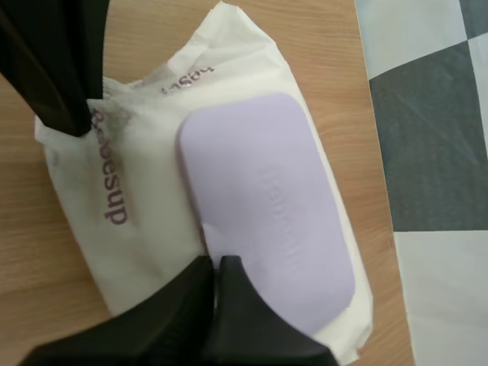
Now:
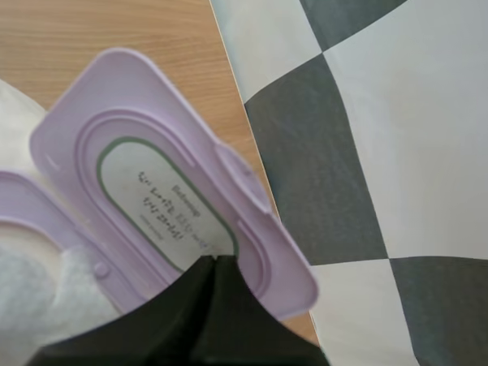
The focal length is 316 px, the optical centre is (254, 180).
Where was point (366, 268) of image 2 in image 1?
[471, 237]
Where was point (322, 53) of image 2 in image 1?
[467, 40]
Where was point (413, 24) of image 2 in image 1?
out of view
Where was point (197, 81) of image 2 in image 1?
[338, 53]
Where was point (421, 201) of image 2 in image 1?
out of view
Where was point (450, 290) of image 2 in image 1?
out of view
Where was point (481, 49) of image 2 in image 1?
out of view
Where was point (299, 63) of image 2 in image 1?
[438, 48]
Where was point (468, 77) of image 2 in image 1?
out of view
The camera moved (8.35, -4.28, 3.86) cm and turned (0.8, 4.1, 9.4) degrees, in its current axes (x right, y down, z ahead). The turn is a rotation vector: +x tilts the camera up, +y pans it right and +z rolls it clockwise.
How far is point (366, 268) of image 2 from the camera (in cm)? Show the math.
In image 1: (471, 237)
Lens distortion: small
With the camera's turn undone = (471, 237) rotated by (-0.8, -4.1, -9.4) degrees = (446, 206)
Parallax in x = 446 - 366 = 80 px
Pixels from centre = 446 - 254 = 192 px
Depth = (focal length * move right - pixels from centre * move ahead) / parallax = (316 * 8.35 - 192 * 3.86) / 80 = (2638.6 - 741.12) / 80 = 1897.48 / 80 = 23.7 cm
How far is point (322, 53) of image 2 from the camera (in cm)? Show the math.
In image 1: (467, 40)
Lens distortion: small
With the camera's turn undone = (467, 40) rotated by (-0.8, -4.1, -9.4) degrees = (411, 21)
Parallax in x = 411 - 322 = 89 px
Pixels from centre = 411 - 254 = 157 px
Depth = (focal length * move right - pixels from centre * move ahead) / parallax = (316 * 8.35 - 157 * 3.86) / 89 = (2638.6 - 606.02) / 89 = 2032.58 / 89 = 22.8 cm
